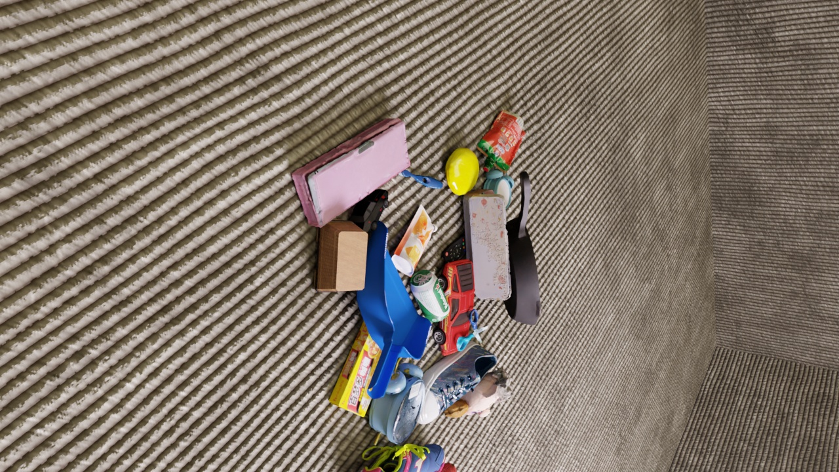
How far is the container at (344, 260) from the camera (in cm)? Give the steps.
Edges: (341, 220), (341, 291)
True size parallel to the image plane ≈ 10.8 cm
Apparent size = 291 - 220 = 71 px
Focal length ≈ 600 px
Distance from the camera = focal length · true size / apparent size = 600 · 10.8 / 71 = 91.3 cm
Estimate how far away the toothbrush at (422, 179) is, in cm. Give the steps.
Edges: (400, 173), (443, 186)
True size parallel to the image plane ≈ 8.1 cm
Apparent size = √((443 - 400)² + (186 - 173)²) = 45 px
Distance from the camera = focal length · true size / apparent size = 600 · 8.1 / 45 = 108.0 cm
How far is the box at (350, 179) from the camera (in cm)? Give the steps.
Edges: (299, 200), (406, 138)
True size parallel to the image plane ≈ 19.4 cm
Apparent size = √((406 - 299)² + (200 - 138)²) = 124 px
Distance from the camera = focal length · true size / apparent size = 600 · 19.4 / 124 = 93.9 cm
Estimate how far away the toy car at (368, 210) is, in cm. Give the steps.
Edges: (384, 189), (358, 226)
True size parallel to the image plane ≈ 7.3 cm
Apparent size = √((384 - 358)² + (226 - 189)²) = 45 px
Distance from the camera = focal length · true size / apparent size = 600 · 7.3 / 45 = 97.3 cm
